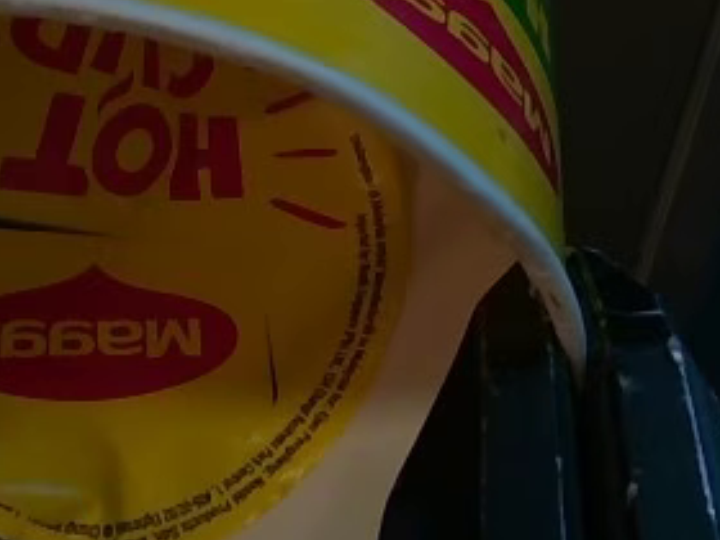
Prompt: Estimate the distance between the camera and the spot at pixel x=273, y=291.
Response: 5.5 inches.

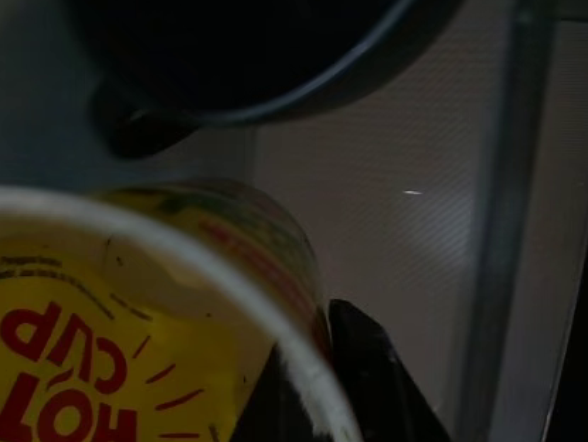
Prompt: Estimate the distance between the camera and the spot at pixel x=17, y=425.
Response: 4.2 inches.

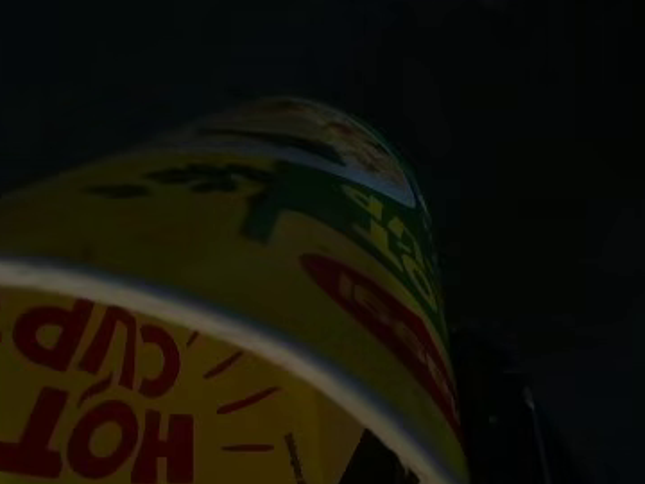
Prompt: Estimate the distance between the camera and the spot at pixel x=79, y=475.
Response: 4.5 inches.

